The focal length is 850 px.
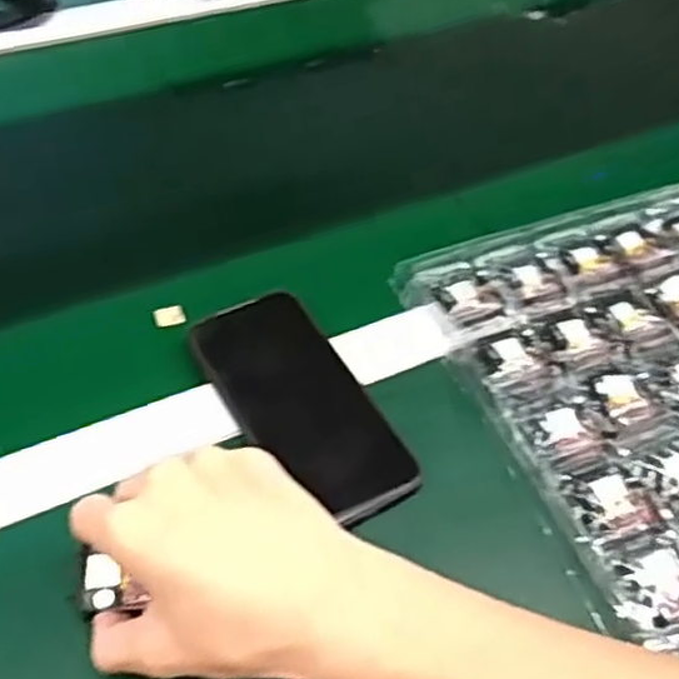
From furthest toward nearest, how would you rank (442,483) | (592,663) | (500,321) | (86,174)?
(86,174)
(500,321)
(442,483)
(592,663)

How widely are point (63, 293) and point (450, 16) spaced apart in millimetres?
598

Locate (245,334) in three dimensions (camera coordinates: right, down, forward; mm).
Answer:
(-58, -3, 524)

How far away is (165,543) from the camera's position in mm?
348

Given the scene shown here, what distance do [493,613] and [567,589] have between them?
0.107m

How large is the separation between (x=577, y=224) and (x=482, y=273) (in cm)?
9.0

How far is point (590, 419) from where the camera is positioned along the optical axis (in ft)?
1.644

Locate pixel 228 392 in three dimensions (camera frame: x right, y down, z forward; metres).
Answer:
(-0.066, 0.031, 0.506)

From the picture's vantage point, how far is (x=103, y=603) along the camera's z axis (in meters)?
0.414

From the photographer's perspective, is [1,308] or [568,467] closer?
[568,467]

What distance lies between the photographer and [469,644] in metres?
0.345

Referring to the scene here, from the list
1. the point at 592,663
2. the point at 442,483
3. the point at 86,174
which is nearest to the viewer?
the point at 592,663

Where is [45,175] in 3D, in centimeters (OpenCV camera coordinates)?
(-29.8, -16.7, 86.5)

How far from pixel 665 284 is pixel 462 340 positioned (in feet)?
0.534

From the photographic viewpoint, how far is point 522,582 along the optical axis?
0.450 meters

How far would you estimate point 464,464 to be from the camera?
48.4 centimetres

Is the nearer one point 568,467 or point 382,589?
point 382,589

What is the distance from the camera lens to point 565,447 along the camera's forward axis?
19.48 inches

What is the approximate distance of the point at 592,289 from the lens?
575 mm

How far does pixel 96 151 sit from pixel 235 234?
0.204 m

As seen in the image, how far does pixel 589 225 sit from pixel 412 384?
0.661ft

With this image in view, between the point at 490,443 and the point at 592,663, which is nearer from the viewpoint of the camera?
the point at 592,663

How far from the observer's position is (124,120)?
0.865 metres
